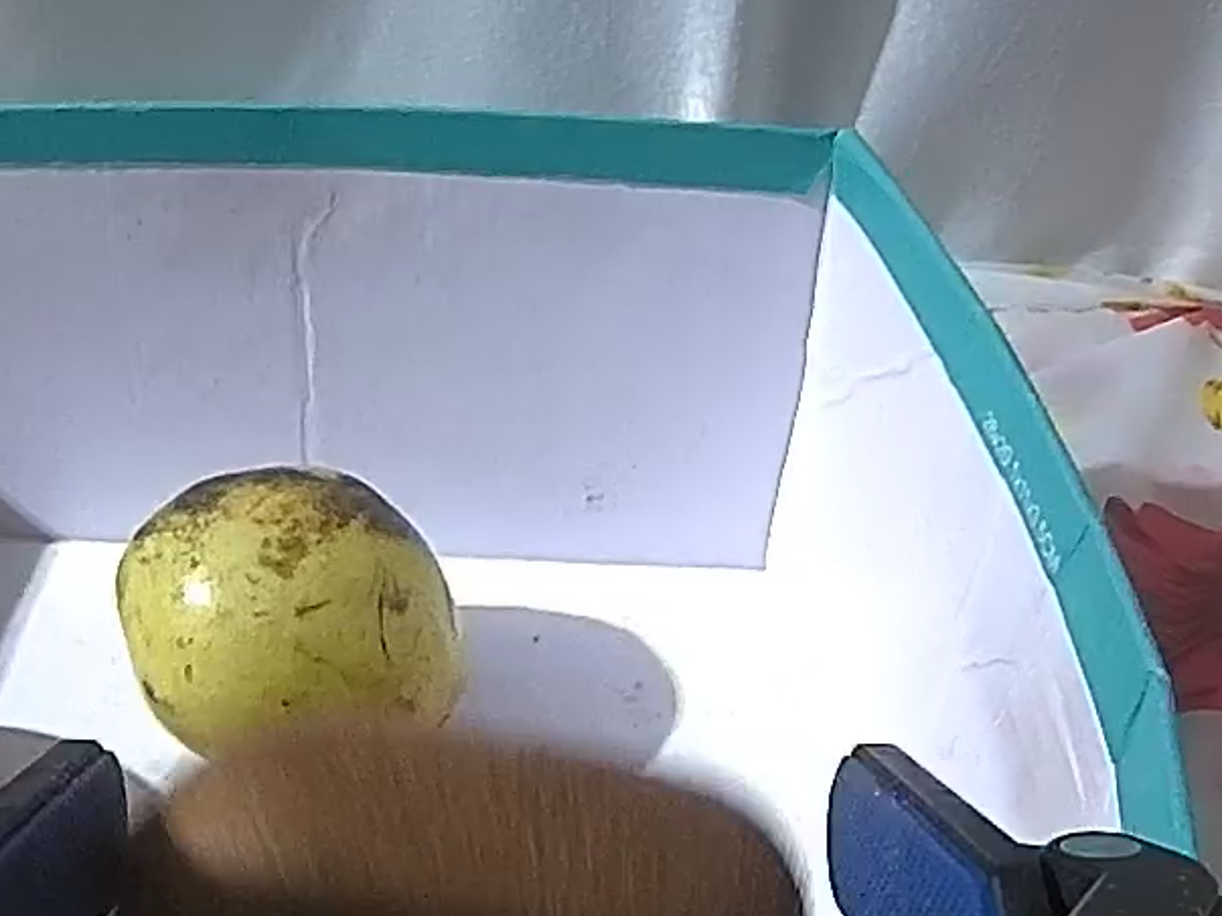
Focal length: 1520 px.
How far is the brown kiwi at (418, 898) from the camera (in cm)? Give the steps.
Real span ≈ 5.6 cm
Edge pixels: (120, 898), (801, 898)
Span in pixels = 801 - 120 = 681 px
Depth = focal length * real span / span in pixels = 1520 * 5.6 / 681 = 12.5 cm
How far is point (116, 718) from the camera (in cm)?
29.2
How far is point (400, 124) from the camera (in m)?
0.283
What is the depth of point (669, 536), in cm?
33.0
